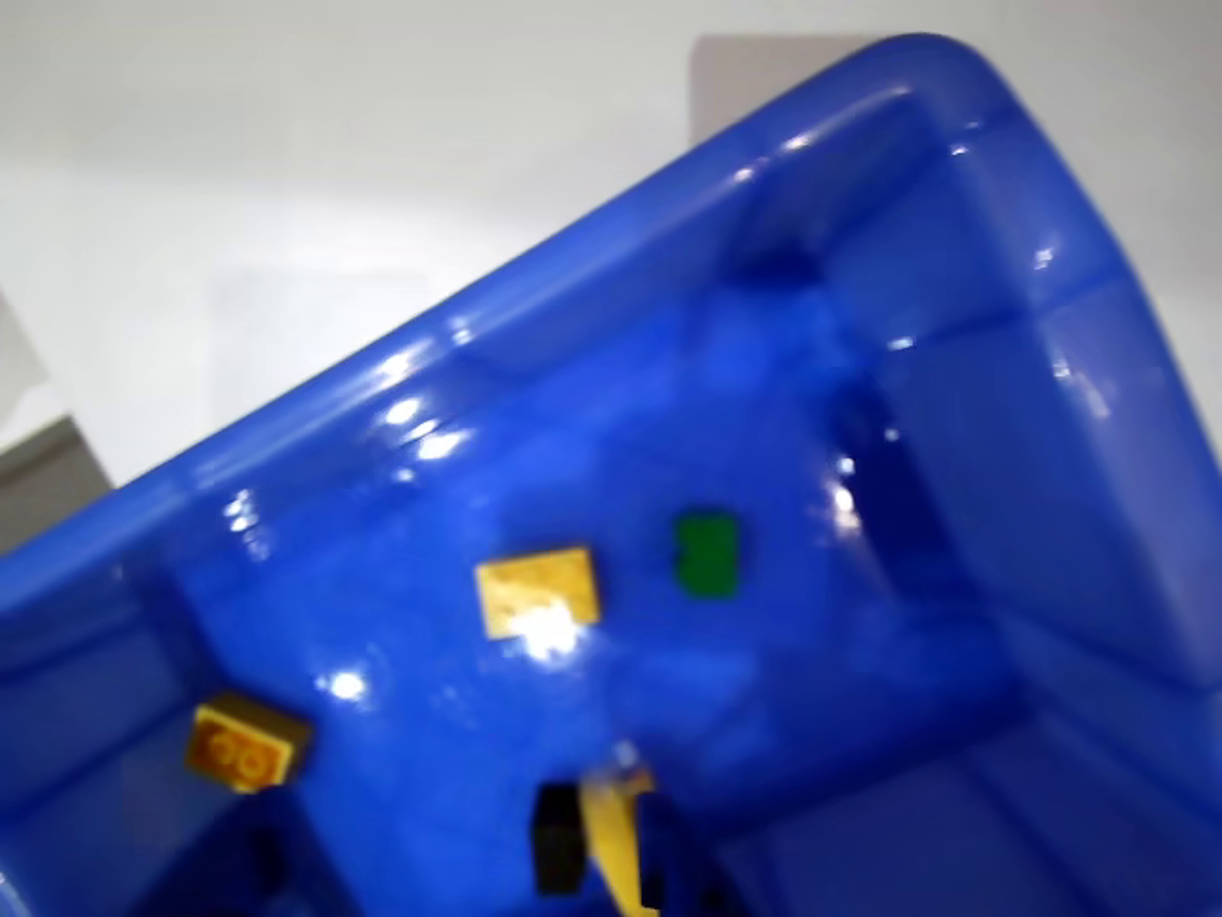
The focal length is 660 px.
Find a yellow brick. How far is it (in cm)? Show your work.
Location: (520, 587)
Endpoints: (482, 602), (593, 584)
Size in pixels = √((593 - 482)² + (602 - 584)²) = 112 px
Real size ≈ 2.5 cm
Distance = focal length · real size / size in pixels = 660 · 2.5 / 112 = 14.7 cm
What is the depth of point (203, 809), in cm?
14.7
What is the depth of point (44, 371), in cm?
16.4
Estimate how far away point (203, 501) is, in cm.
10.2
